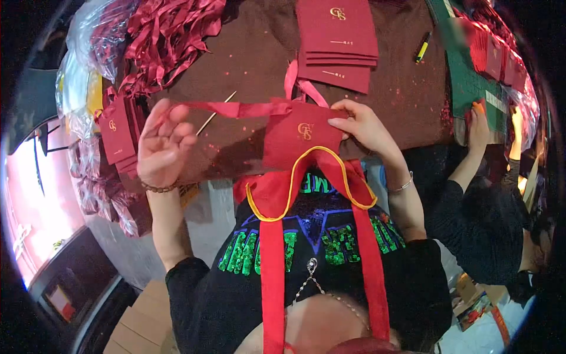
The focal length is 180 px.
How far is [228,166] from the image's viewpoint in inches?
14.23

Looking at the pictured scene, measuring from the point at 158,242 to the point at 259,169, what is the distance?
247mm

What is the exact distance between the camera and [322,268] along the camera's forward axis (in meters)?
0.16

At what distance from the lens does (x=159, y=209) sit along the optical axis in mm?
247

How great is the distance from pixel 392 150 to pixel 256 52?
1.004 ft

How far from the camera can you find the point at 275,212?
20.9cm

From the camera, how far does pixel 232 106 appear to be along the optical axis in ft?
0.69

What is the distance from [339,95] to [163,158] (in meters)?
0.31

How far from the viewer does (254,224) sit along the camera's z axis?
0.669 feet

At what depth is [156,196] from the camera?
0.778 ft

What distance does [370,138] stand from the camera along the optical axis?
0.869 ft

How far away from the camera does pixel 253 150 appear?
1.136ft

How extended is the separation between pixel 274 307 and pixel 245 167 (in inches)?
10.68

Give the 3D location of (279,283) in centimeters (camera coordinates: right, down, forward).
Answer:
(-0.4, 10.0, 15.4)

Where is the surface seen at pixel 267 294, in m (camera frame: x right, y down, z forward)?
(-0.015, 0.110, 0.149)

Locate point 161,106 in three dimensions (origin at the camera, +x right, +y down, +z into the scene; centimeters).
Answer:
(-11.9, -7.1, 13.8)

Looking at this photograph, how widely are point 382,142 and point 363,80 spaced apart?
13.1cm
